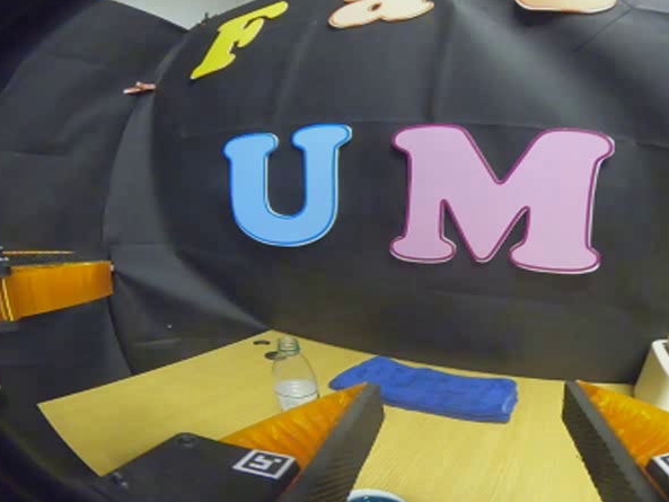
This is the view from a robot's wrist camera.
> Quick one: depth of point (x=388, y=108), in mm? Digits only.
714
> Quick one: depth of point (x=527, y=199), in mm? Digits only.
597
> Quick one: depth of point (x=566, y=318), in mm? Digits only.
603
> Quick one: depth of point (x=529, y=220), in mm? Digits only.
604
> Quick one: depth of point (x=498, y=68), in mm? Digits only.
573
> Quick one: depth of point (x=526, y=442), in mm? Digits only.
490
